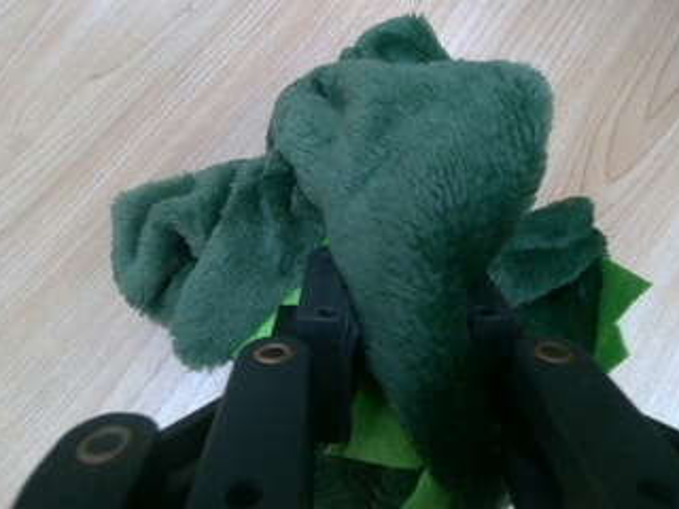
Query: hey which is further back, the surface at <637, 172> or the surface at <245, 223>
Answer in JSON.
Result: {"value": "surface at <637, 172>"}
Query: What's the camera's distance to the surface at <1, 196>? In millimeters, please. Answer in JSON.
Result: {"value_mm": 205}
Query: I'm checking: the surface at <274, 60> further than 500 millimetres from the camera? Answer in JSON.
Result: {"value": false}
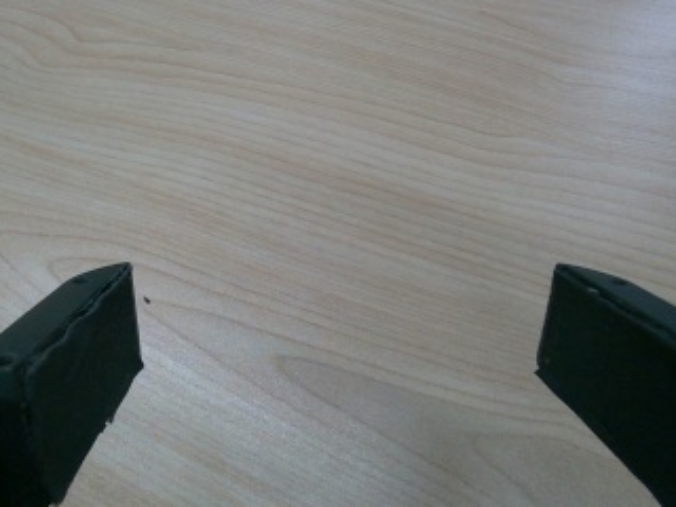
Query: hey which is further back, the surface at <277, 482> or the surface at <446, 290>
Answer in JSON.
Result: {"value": "surface at <446, 290>"}
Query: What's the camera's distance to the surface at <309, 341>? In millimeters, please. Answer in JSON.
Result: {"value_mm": 143}
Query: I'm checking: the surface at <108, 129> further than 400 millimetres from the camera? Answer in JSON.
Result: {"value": false}
